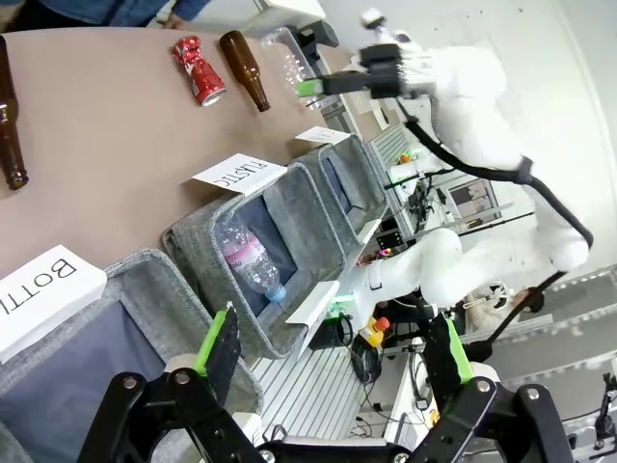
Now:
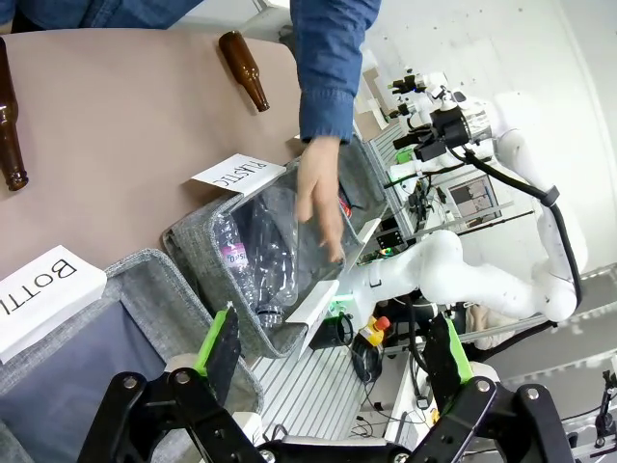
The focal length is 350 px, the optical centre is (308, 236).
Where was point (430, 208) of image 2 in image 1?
[430, 209]
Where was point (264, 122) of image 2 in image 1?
[265, 121]
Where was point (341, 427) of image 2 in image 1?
[341, 428]
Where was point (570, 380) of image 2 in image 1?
[569, 381]
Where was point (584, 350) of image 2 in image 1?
[584, 352]
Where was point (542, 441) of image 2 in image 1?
on the gripper
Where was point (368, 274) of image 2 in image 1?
[368, 275]
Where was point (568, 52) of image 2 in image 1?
[568, 53]
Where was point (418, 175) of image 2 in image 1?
[420, 176]
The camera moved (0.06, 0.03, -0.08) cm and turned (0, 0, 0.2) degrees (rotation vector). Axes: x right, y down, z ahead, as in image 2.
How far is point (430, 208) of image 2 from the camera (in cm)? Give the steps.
Match in image 1: (430, 209)
Lens distortion: small
Corrected for the turn = (430, 209) rotated by (0, 0, -0.2) degrees = (430, 209)
Disparity in y = 209 - 208 = 1 px, too small to triangulate
Estimated depth: about 235.9 cm
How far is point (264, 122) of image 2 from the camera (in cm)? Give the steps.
Match in image 1: (265, 121)
Lens distortion: small
Corrected for the turn = (265, 121) rotated by (0, 0, -0.2) degrees = (265, 121)
Disparity in x = 265 - 264 = 1 px, too small to triangulate
Estimated depth: about 74.1 cm
